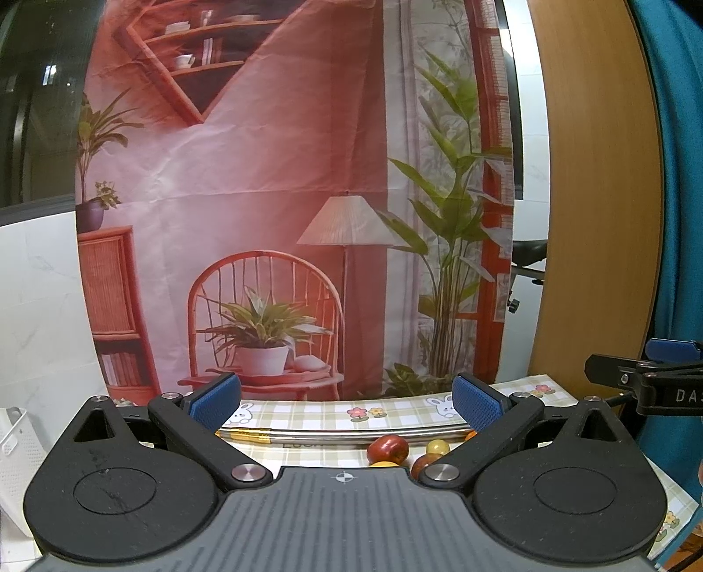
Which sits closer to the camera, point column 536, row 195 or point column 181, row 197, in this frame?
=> Point column 181, row 197
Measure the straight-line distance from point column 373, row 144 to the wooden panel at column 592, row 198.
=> 536 millimetres
